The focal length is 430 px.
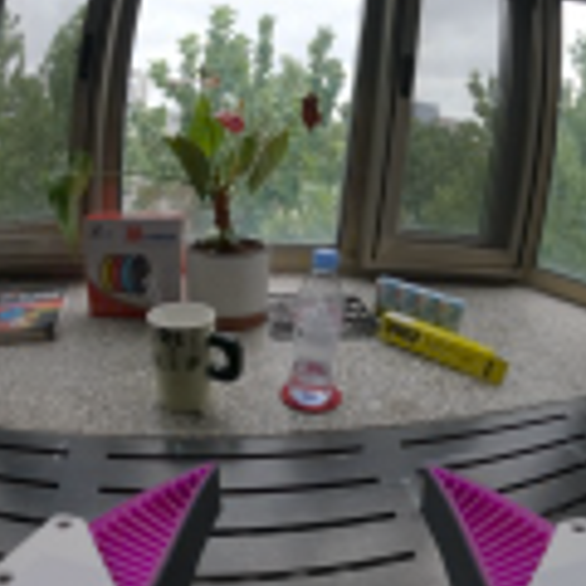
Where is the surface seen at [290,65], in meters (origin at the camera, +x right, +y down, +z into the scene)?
(-0.016, -0.626, 1.060)

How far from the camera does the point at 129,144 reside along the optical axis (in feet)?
3.440

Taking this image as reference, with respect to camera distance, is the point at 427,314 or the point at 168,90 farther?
the point at 168,90

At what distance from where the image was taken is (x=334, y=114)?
112.8cm

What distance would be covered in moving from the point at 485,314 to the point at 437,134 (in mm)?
566

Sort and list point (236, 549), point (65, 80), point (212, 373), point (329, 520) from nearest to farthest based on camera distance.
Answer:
point (236, 549)
point (329, 520)
point (212, 373)
point (65, 80)

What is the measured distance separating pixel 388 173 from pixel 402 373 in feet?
1.979

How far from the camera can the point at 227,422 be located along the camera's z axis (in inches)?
21.54

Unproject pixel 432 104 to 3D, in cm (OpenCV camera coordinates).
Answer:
(40.5, -56.7, 114.2)

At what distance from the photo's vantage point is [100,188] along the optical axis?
0.990 metres

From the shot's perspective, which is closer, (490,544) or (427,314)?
(490,544)

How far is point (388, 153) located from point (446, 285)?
0.446 meters

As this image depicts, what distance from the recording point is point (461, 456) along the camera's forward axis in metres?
0.495

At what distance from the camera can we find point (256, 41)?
1019 millimetres

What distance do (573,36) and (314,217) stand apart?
44.95 inches

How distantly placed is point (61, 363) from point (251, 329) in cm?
37.4

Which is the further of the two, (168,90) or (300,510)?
(168,90)

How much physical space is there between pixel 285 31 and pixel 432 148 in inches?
21.83

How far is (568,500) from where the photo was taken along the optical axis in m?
0.398

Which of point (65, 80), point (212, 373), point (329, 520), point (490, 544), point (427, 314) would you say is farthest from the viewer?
point (65, 80)

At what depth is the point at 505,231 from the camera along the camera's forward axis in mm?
1275

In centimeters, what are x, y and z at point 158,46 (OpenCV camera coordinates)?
(-37.2, -66.5, 97.1)

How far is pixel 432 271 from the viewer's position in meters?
1.219
